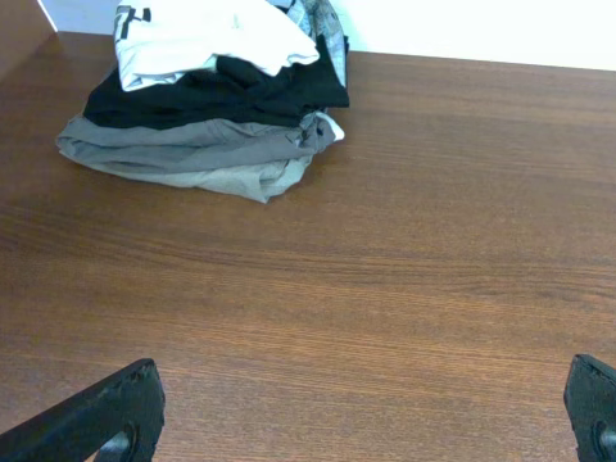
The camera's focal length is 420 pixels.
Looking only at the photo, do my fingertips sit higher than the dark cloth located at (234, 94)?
No.

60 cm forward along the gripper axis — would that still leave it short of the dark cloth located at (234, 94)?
No.

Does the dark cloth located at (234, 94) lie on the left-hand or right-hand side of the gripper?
Left, I think.

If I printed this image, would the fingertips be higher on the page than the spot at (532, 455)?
Yes.

